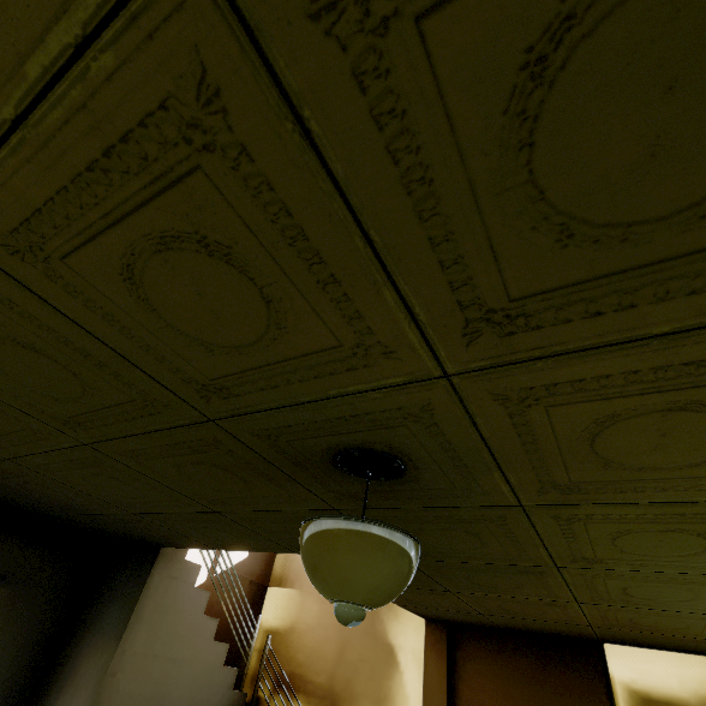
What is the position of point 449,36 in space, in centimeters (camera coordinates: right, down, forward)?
(13, -44, 55)

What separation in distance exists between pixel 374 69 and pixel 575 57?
0.28 m

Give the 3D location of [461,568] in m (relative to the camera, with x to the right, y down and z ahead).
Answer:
(0.78, 1.55, 2.75)

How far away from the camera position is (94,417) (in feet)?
5.75

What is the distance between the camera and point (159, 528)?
342 centimetres

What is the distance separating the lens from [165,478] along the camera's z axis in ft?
7.46

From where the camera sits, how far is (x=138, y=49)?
62 cm

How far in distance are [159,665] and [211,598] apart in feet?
5.95

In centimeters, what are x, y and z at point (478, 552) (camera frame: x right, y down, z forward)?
(78, 125, 239)

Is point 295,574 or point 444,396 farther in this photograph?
point 295,574

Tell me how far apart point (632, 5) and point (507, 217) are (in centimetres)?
30

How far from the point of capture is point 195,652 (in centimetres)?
420

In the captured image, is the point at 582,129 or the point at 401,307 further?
the point at 401,307

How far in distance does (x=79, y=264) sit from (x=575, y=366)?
133cm

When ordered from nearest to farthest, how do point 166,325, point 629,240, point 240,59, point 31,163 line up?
point 240,59, point 629,240, point 31,163, point 166,325

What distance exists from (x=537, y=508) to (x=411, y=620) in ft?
15.0

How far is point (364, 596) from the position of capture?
1251 mm

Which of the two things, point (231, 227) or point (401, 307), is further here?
point (401, 307)

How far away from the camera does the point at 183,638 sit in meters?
4.12

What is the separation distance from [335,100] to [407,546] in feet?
4.24

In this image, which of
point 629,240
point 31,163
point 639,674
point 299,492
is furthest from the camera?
point 639,674

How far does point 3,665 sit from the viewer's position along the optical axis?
11.7 feet

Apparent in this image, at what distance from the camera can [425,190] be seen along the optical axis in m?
0.72
